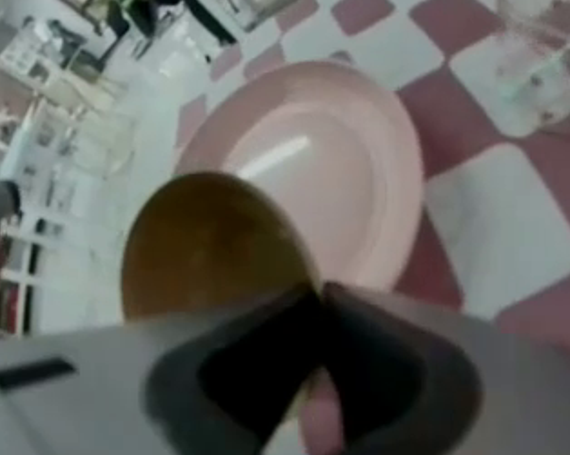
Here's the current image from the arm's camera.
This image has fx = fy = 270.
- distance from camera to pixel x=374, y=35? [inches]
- Looks like 8.4 inches.
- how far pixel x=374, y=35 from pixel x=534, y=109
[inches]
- 6.6 inches
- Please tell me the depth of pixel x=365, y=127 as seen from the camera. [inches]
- Roughly 7.3 inches from the viewpoint.
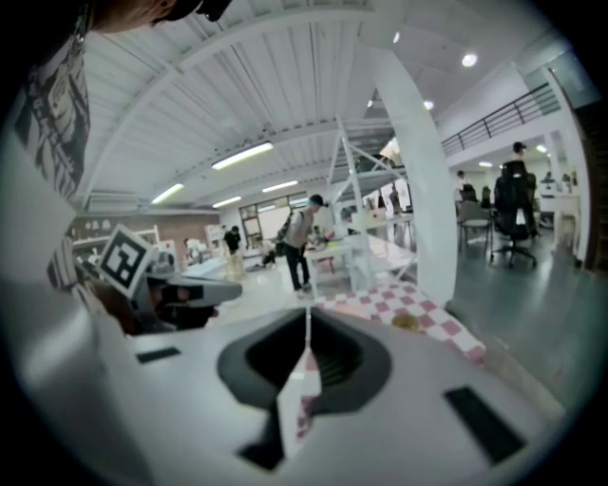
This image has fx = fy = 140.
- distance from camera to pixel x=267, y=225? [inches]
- Looks like 175.7 inches.
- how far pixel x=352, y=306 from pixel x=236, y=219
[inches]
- 191.2 inches
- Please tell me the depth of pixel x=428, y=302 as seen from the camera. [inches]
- Roughly 21.5 inches from the viewpoint.
